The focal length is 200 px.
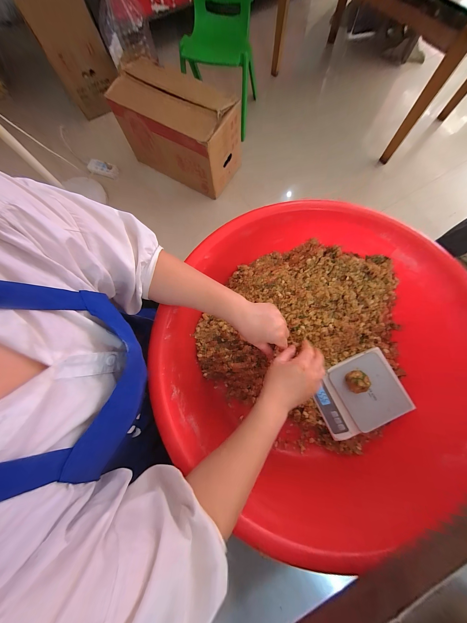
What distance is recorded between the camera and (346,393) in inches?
18.31

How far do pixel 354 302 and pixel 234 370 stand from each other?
314 millimetres

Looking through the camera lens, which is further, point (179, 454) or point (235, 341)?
point (235, 341)

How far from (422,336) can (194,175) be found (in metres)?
1.273

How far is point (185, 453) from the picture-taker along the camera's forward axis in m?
0.337

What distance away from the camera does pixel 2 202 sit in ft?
0.585

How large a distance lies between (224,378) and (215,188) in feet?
3.529

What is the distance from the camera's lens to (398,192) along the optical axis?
1.224 meters

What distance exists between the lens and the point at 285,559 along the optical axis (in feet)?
0.978

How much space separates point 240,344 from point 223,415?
0.179m

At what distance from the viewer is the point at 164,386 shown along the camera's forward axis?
371mm

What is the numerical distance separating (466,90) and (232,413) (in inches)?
82.00

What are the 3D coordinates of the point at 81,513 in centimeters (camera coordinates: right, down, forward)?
(-14.0, 18.5, 18.7)

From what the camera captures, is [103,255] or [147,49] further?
[147,49]

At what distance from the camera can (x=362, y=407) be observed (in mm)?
453

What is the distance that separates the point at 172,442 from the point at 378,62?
267.8cm

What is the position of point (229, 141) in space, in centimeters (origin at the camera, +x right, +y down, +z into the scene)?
(-1.9, -88.1, 105.8)

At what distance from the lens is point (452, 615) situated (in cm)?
19.4

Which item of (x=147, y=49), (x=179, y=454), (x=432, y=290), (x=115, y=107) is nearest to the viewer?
(x=179, y=454)

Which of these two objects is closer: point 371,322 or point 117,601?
point 117,601

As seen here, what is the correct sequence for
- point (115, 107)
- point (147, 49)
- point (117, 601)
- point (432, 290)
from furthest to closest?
point (147, 49) → point (115, 107) → point (432, 290) → point (117, 601)

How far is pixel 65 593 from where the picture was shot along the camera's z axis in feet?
0.457

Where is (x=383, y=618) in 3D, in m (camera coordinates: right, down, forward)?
(0.145, 0.298, 0.198)
